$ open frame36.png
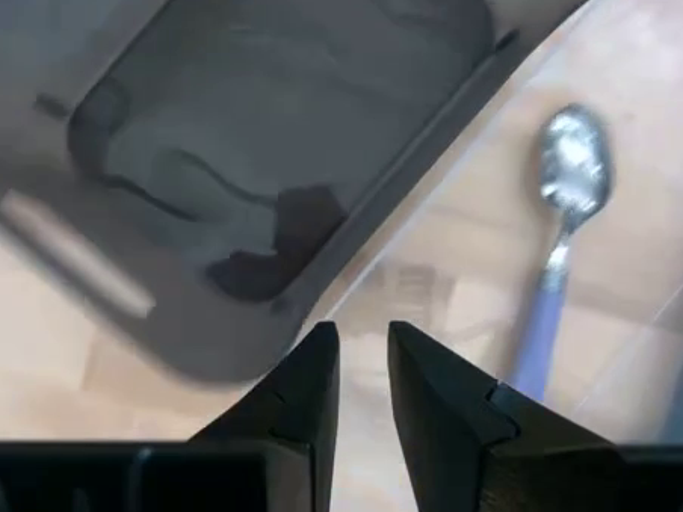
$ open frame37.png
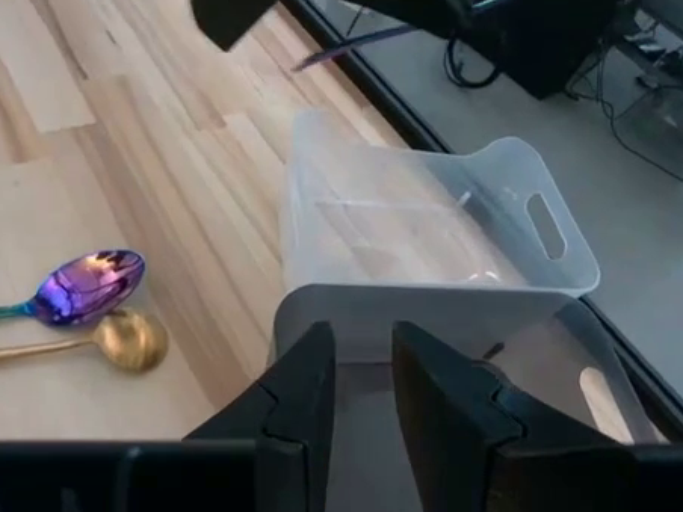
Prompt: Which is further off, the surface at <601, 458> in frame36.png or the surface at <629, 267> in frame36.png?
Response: the surface at <629, 267> in frame36.png

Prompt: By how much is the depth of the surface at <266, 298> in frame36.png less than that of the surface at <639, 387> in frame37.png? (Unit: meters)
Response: 0.147m

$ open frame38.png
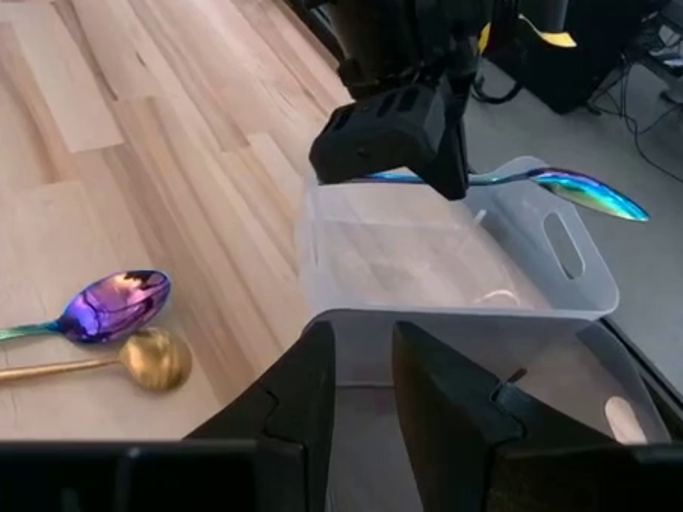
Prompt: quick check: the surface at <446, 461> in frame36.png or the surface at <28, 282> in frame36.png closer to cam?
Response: the surface at <446, 461> in frame36.png

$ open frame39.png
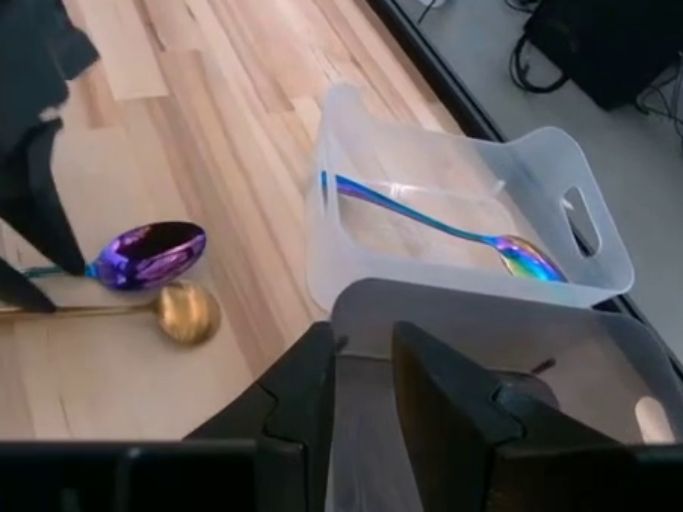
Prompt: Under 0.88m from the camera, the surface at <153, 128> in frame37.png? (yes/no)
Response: yes

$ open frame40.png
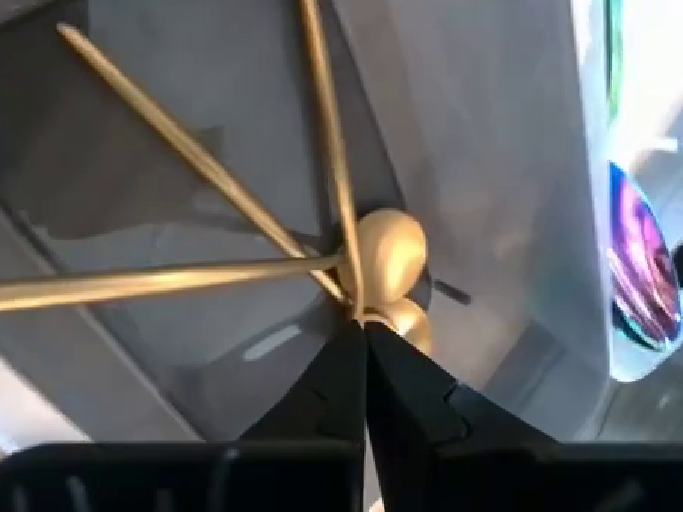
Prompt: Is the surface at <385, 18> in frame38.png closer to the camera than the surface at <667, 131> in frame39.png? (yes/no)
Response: yes

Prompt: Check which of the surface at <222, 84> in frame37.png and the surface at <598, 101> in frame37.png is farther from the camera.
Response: the surface at <598, 101> in frame37.png

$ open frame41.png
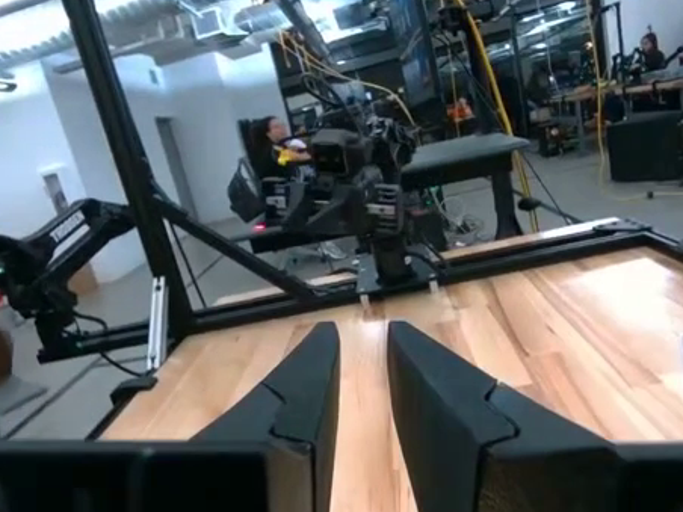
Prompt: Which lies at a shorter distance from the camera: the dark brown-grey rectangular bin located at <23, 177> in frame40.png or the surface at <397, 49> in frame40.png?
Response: the dark brown-grey rectangular bin located at <23, 177> in frame40.png

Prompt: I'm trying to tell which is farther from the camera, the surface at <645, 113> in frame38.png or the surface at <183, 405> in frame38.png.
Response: the surface at <645, 113> in frame38.png

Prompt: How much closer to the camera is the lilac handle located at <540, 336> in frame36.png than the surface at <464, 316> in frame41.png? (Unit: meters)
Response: 0.410m

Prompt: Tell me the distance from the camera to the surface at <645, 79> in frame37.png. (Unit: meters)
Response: 2.772m

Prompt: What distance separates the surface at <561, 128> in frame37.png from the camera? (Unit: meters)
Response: 2.325m

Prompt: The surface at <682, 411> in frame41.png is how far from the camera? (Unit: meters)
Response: 0.377m

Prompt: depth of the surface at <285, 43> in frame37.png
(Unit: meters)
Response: 0.509m

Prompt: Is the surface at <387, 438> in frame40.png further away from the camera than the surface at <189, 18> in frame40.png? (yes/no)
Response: no

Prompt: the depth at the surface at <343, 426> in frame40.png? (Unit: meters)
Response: 0.061m

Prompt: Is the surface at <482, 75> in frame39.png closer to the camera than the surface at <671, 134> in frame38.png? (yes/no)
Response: yes

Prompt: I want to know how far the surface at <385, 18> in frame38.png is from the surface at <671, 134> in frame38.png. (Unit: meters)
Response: 2.995m

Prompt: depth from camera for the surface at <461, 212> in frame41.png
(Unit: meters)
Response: 4.157m

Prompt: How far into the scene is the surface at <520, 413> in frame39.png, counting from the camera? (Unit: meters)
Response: 0.067m

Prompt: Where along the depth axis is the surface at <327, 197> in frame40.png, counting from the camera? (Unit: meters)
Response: 0.186m

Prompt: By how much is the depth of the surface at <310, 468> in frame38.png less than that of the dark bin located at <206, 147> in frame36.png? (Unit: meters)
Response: 0.144m

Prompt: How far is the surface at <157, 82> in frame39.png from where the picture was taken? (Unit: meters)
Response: 0.380m

